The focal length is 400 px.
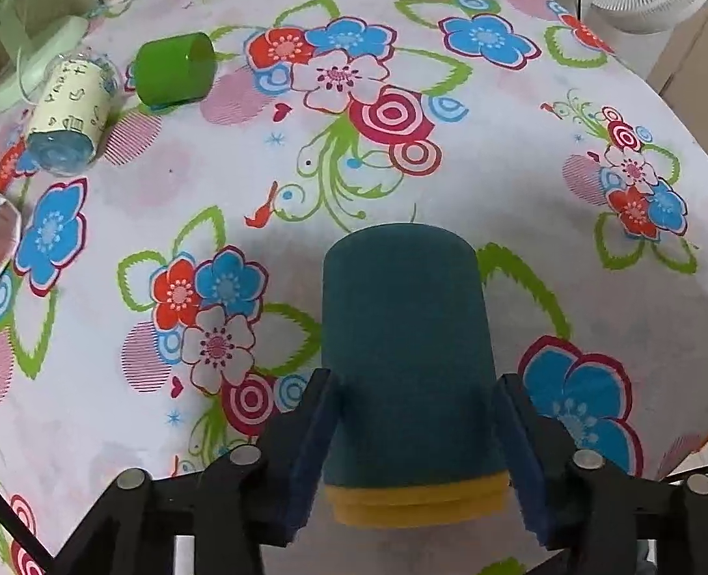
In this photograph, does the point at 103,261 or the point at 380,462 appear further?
the point at 103,261

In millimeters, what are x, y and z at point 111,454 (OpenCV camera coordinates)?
(-133, 88, 172)

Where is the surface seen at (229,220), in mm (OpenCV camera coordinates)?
(-71, -37, 215)

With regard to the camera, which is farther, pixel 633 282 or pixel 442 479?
pixel 633 282

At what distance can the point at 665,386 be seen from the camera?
15.8 centimetres

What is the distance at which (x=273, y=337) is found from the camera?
0.189m

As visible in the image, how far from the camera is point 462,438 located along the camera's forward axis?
0.367ft

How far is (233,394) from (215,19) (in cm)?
34.1

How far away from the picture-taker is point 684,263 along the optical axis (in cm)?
18.2

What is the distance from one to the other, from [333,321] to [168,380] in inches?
4.14

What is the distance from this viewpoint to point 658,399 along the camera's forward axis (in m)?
0.157

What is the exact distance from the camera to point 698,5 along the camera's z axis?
33.6 centimetres

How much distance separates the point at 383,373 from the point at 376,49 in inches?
9.79

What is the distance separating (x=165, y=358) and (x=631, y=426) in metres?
0.238

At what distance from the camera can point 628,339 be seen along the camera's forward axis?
0.171 m

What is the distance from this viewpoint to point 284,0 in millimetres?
307

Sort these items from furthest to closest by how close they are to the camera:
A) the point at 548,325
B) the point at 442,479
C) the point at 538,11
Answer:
1. the point at 538,11
2. the point at 548,325
3. the point at 442,479

